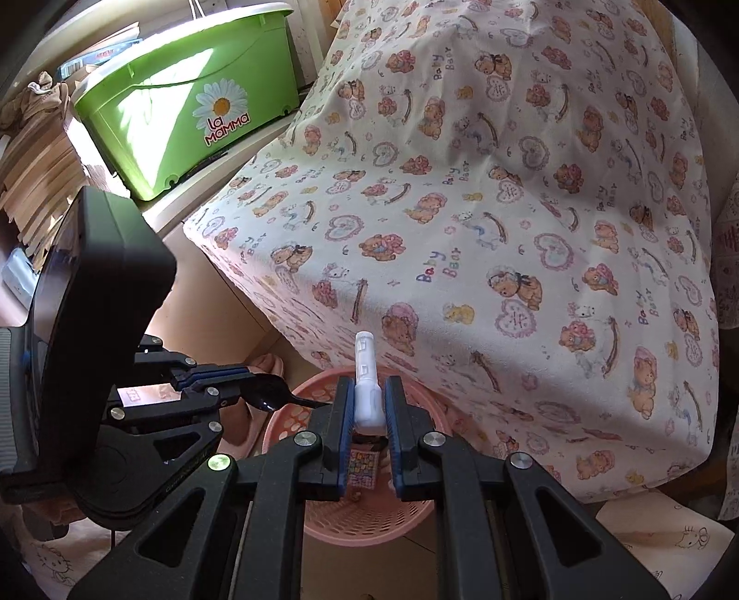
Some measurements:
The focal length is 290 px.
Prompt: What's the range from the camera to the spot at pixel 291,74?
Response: 42.6cm from the camera.

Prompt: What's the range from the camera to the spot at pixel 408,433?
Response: 8.2cm from the camera.

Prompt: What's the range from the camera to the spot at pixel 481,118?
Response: 21.9cm from the camera.

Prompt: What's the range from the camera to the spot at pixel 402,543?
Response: 37.5cm from the camera.

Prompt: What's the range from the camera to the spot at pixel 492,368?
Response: 14.2cm from the camera.

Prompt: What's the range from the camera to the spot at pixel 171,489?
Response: 6.8cm from the camera.

